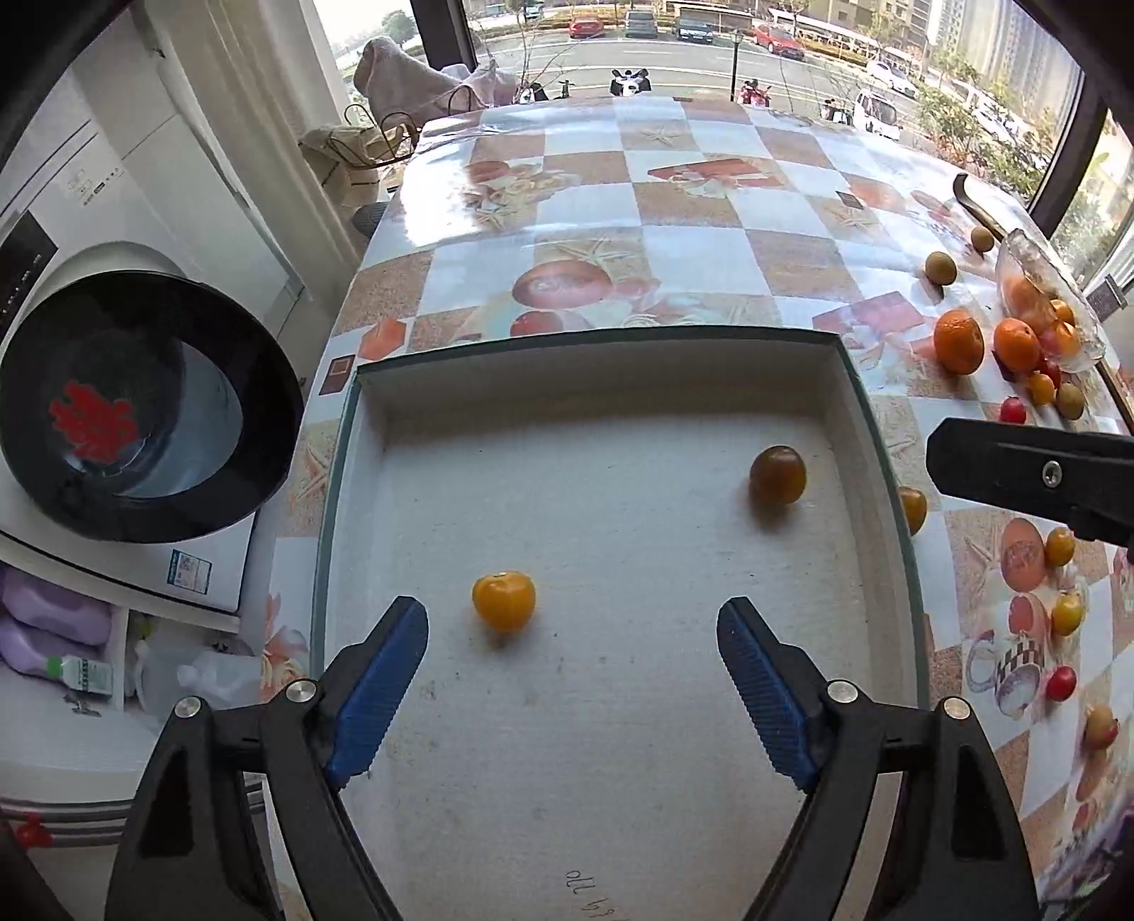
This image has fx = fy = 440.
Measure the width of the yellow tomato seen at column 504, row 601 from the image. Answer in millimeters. roughly 21 millimeters
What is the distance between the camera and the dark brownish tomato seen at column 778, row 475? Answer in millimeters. 148 millimeters from the camera.
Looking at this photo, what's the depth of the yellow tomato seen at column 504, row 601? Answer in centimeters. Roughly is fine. Roughly 14 centimeters.
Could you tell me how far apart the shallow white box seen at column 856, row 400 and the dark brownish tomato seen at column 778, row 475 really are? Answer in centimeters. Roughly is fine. ~5 centimeters
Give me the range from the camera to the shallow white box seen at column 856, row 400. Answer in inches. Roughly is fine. Roughly 6 inches.
